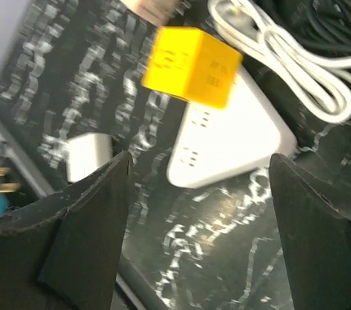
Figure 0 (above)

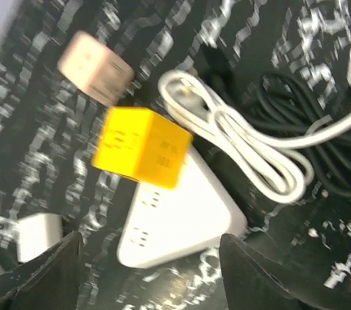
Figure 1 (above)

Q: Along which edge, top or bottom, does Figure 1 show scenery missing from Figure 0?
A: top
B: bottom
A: A: top
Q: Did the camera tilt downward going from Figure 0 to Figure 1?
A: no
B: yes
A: A: no
